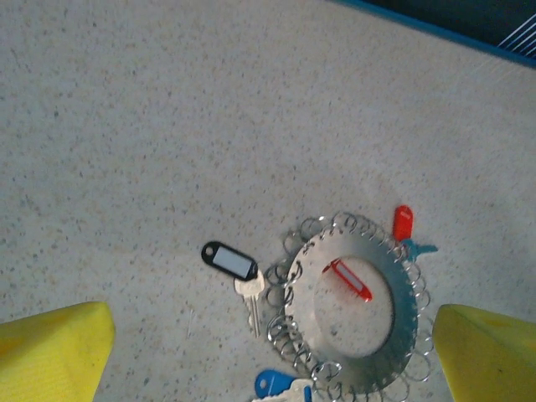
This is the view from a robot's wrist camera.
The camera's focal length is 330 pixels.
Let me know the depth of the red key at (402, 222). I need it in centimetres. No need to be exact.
34 centimetres.
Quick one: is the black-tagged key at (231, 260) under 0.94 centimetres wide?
Nope.
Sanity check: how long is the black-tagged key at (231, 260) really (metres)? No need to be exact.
0.05 metres.
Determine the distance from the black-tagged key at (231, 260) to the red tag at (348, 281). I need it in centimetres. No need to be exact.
11 centimetres.
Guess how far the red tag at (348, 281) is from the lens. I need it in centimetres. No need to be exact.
29 centimetres.
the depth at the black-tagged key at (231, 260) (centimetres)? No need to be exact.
27 centimetres.
